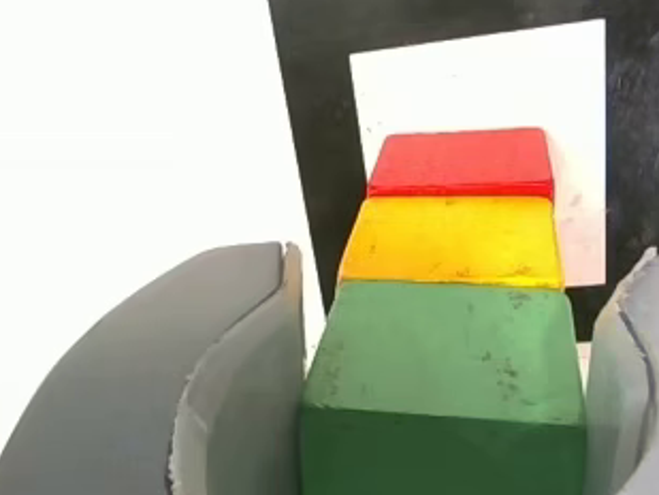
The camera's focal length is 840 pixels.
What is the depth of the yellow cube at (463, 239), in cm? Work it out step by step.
Physical size ≈ 3.9 cm
Edge pixels: (352, 235), (554, 243)
Apparent size = sqrt((554 - 352)^2 + (243 - 235)^2) = 202 px
Depth = focal length * physical size / apparent size = 840 * 3.9 / 202 = 16.2 cm
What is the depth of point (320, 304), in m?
0.245
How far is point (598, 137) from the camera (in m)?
0.208
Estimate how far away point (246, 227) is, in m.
0.237
